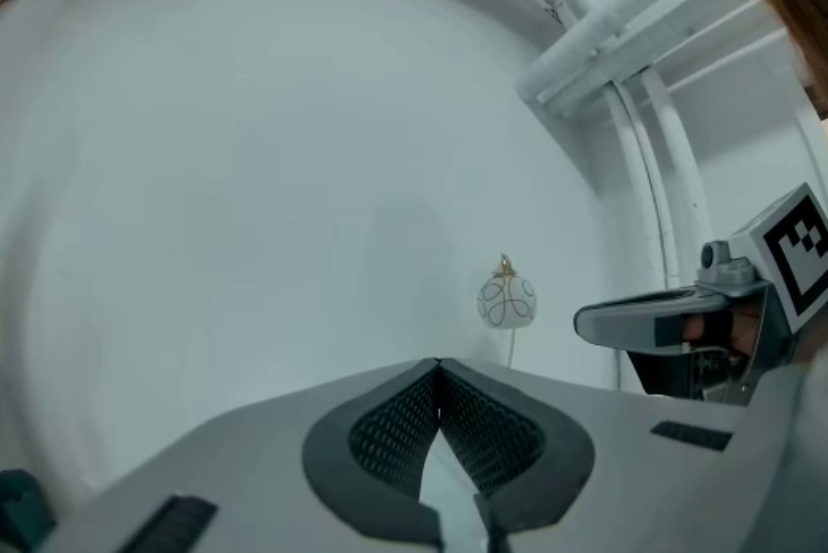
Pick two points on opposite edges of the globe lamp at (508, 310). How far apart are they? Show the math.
True size ~ 12.5 cm
Edges: (477, 295), (531, 322)
Size in the image = sqrt((531 - 477)**2 + (322 - 295)**2) = 60 px
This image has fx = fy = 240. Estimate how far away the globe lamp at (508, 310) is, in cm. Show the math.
Depth = focal length * true size / size in the image = 240 * 12.5 / 60 = 50.0 cm
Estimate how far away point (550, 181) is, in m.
0.96
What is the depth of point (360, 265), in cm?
57.6
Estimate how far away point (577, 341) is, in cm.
87.0
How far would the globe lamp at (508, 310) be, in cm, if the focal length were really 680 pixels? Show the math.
Depth = focal length * true size / size in the image = 680 * 12.5 / 60 = 141.7 cm
